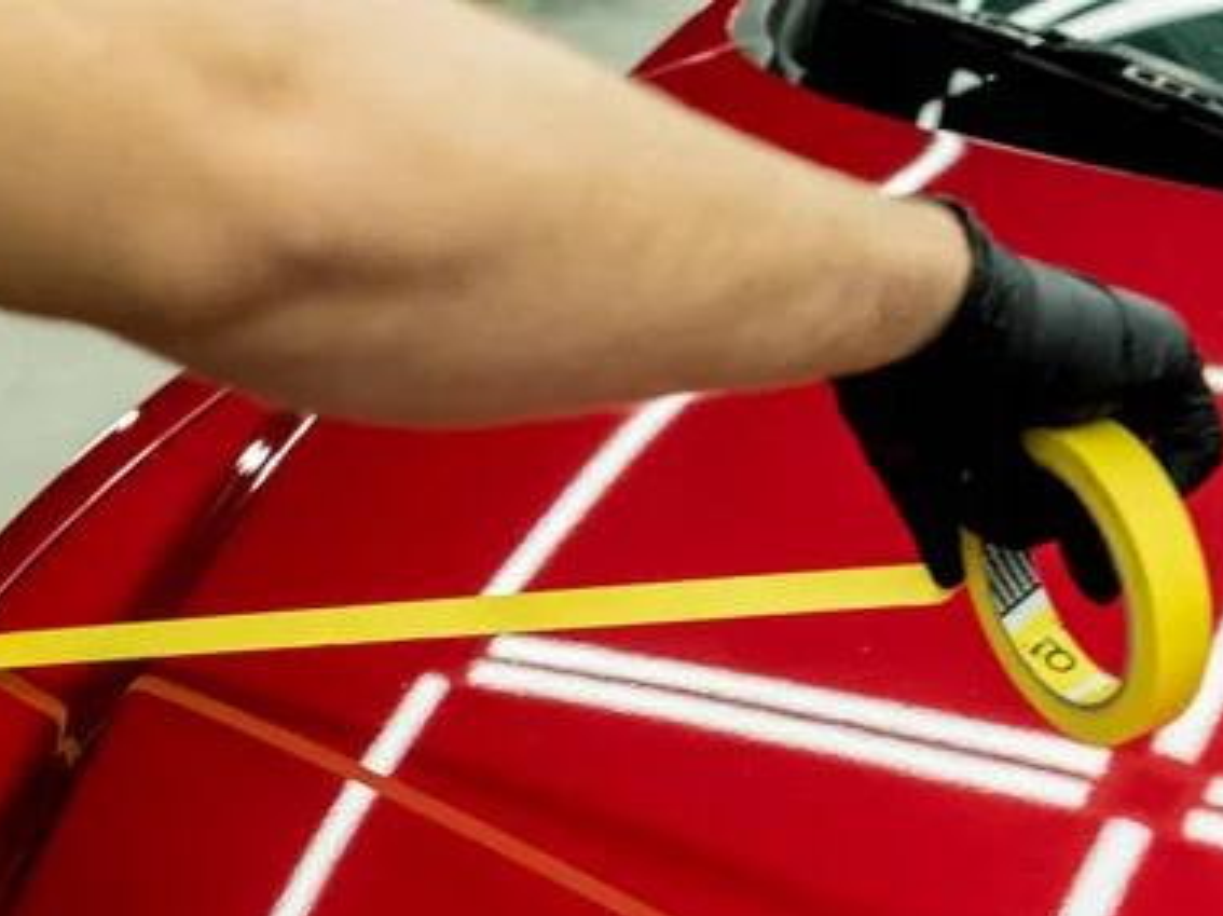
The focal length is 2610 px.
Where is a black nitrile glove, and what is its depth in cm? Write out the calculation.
Location: (1017, 393)
Endpoints: (875, 470), (1192, 344)
Apparent size = √((1192 − 875)² + (470 − 344)²) = 341 px
True size ≈ 11.5 cm
Depth = focal length × true size ÷ apparent size = 2610 × 11.5 ÷ 341 = 88.0 cm
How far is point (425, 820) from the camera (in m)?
0.973
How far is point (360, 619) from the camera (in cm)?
105.6
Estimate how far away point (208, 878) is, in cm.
98.2
